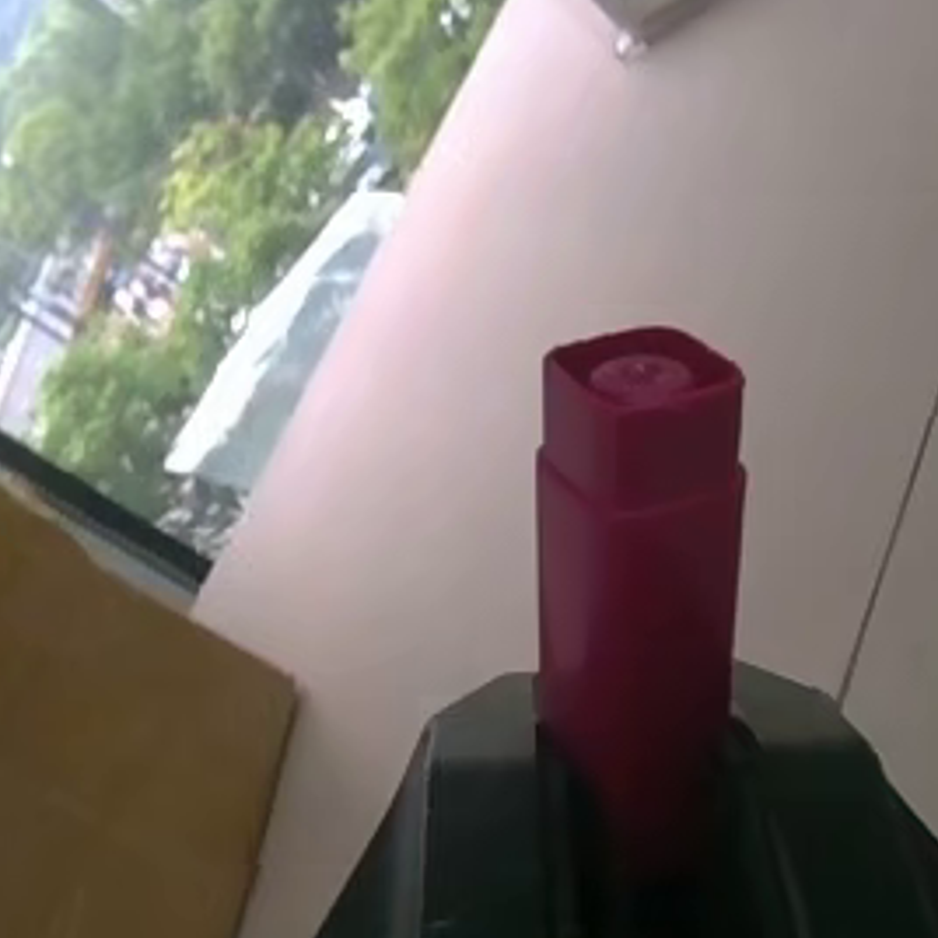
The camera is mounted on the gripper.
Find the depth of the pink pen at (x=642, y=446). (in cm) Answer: 7.2 cm.
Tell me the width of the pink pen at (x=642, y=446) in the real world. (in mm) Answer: 11 mm.
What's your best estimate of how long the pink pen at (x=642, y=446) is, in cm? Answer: 3.2 cm.
